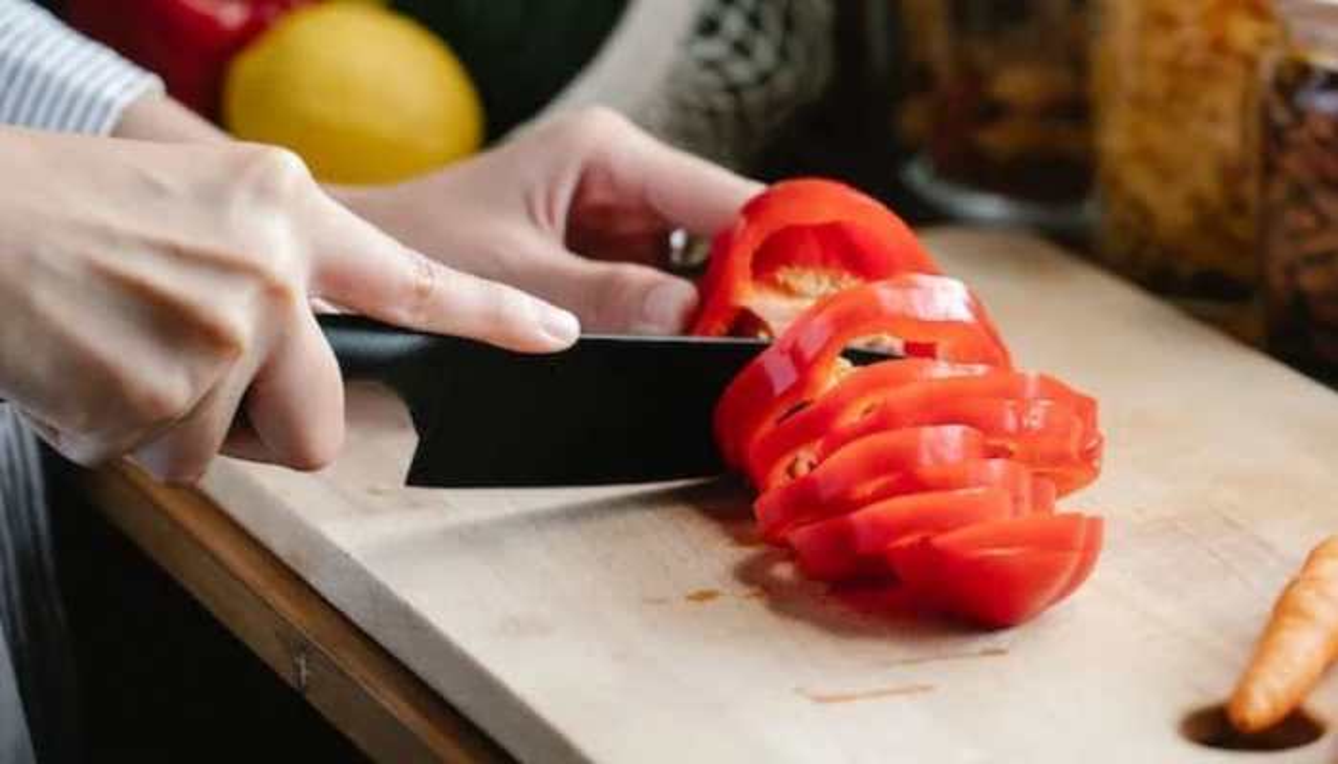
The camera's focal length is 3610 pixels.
Camera distance of the knife? Tell me briefly. About 112.5 centimetres from the camera.
depth from camera for pixel column 469, row 304
Tell me briefly. Around 105.1 centimetres.
I need the actual distance from the knife at column 553, row 403 to pixel column 528, row 21, not the on-screen one. Tell me briefly. About 38.4 centimetres.
